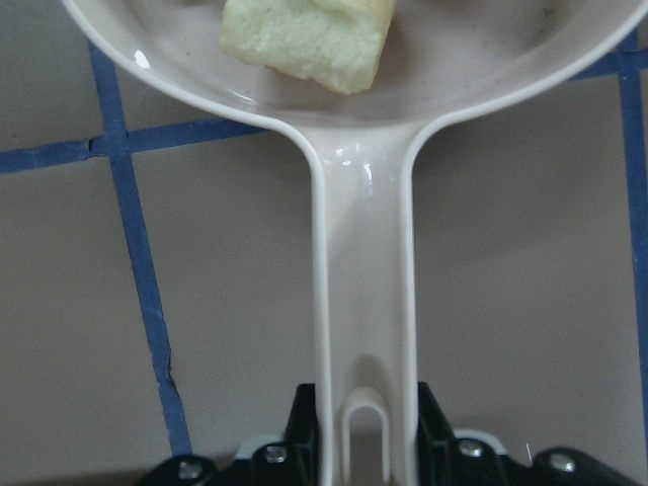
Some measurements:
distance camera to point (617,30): 0.148 m
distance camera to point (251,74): 0.196 m
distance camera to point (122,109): 0.217 m
